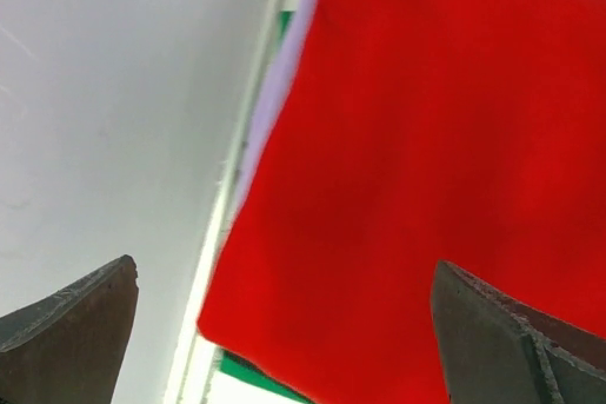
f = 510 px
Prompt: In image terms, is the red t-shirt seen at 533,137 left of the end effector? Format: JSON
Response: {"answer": false}

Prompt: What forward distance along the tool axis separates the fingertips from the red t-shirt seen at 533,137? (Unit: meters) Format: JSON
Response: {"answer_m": 0.070}

